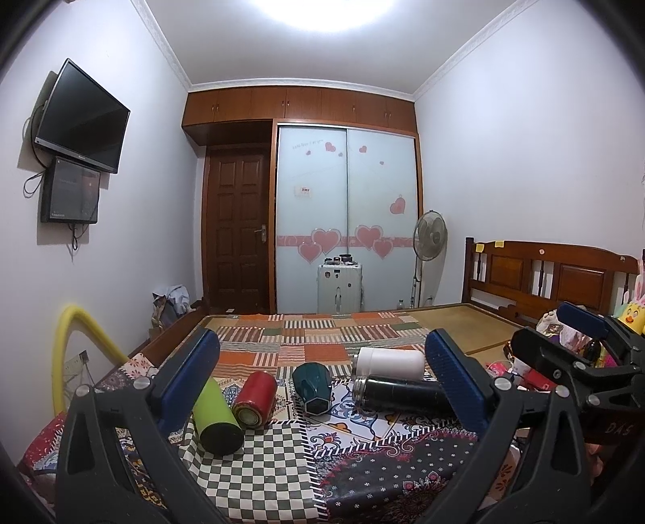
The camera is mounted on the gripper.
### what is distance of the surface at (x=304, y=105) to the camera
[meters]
Looks like 2.215 meters.

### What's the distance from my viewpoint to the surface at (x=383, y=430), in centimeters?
I'd estimate 32.1 centimeters.

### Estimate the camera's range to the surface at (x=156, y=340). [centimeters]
Maybe 77.4 centimeters.

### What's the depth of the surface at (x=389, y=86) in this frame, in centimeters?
219.6 centimeters, roughly.

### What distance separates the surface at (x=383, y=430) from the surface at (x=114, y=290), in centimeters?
Just about 169.2 centimeters.

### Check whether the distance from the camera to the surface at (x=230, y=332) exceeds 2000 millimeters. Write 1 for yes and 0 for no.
0

